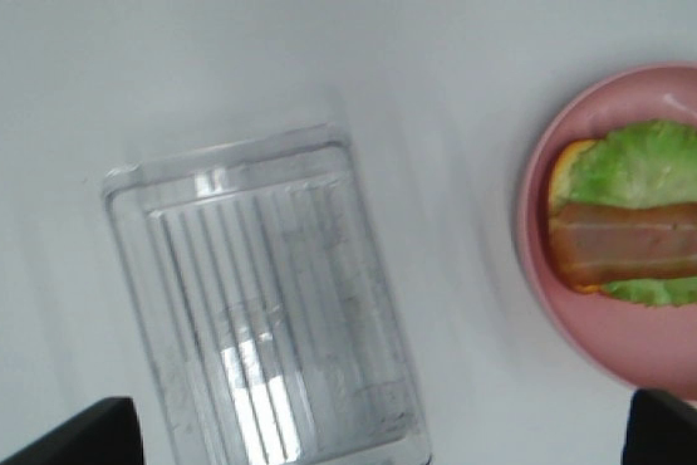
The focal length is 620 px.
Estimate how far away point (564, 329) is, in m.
0.367
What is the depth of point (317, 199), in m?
0.383
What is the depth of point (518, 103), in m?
0.399
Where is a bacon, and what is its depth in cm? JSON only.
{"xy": [602, 244], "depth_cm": 36.6}
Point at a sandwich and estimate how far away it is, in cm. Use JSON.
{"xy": [657, 223], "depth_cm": 37.0}
